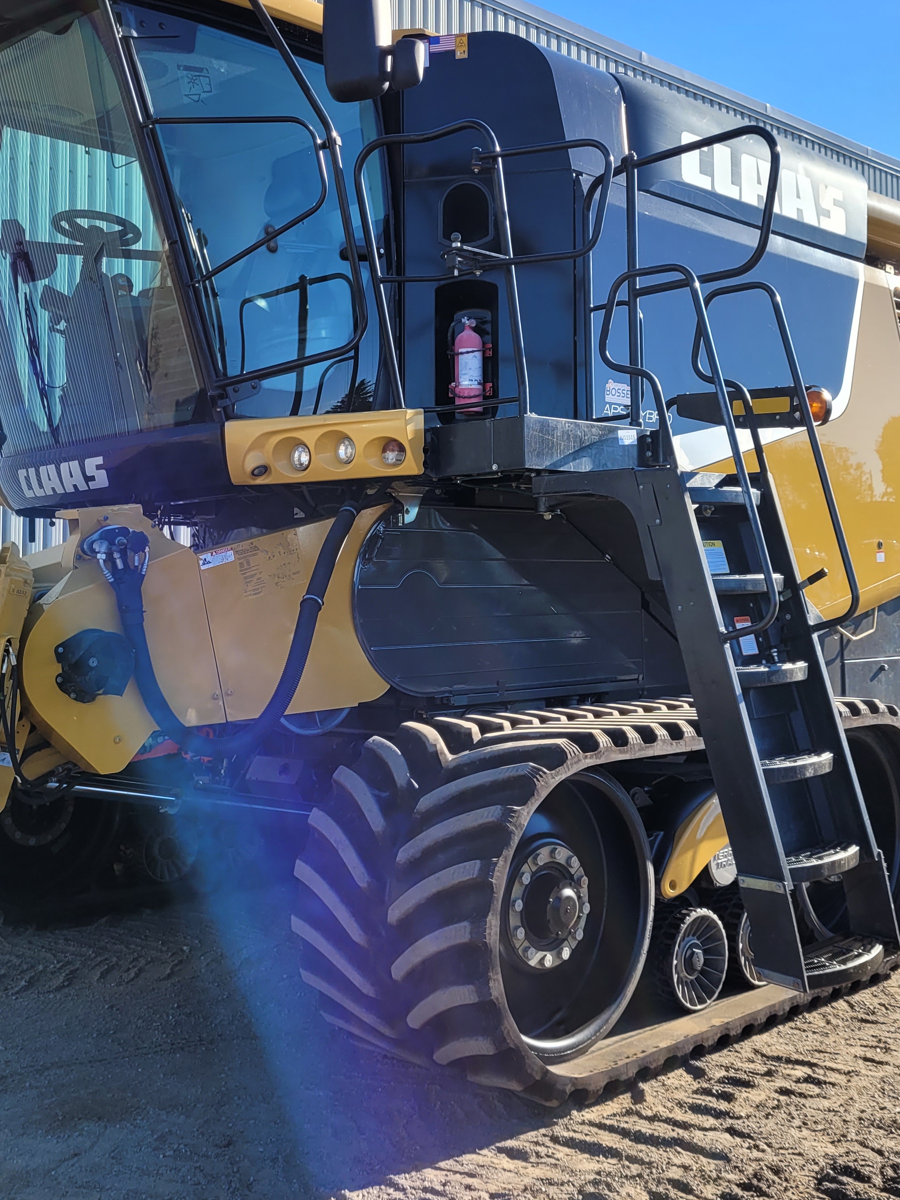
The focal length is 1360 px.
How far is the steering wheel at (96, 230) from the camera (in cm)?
560.0
